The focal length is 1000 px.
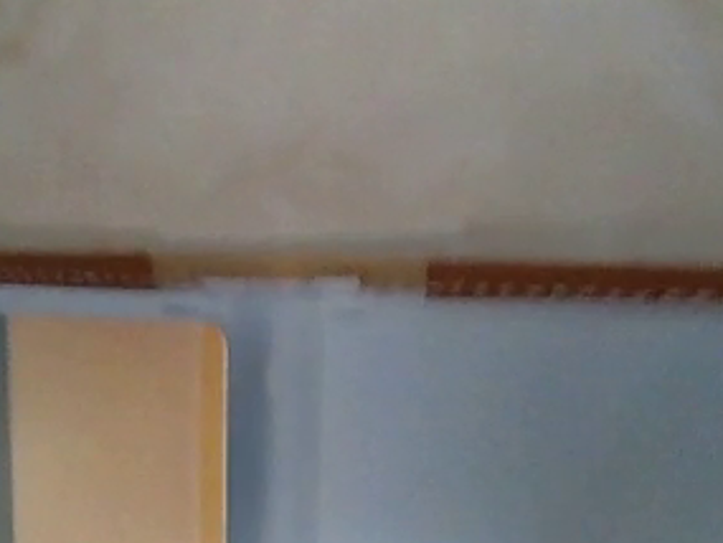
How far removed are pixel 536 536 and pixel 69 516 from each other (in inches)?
2.65

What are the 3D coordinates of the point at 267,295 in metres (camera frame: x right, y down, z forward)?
(-0.012, 0.003, 0.130)

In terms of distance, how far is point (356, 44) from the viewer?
0.439 ft

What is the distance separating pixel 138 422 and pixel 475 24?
0.07m

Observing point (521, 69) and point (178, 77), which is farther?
point (178, 77)

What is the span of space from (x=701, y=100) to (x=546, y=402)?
0.04m

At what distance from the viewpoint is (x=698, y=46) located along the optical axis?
0.383 ft

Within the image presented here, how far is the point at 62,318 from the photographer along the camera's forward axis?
0.460ft

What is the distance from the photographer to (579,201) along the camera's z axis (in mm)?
121

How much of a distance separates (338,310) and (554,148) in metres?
0.03

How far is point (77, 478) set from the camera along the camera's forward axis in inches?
5.42

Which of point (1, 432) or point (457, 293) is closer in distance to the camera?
point (457, 293)

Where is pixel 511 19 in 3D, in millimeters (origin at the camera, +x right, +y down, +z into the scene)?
(18, -30, 125)

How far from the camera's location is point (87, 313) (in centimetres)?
13.8

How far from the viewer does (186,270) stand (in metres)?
0.14

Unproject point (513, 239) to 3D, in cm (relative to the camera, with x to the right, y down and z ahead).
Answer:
(1.8, -0.4, 12.5)

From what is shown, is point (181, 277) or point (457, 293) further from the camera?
point (181, 277)

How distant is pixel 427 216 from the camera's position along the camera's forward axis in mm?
129

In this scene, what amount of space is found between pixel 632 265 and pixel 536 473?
27 mm

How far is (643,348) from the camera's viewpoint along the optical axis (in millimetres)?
109

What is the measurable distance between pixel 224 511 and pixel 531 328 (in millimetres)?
47
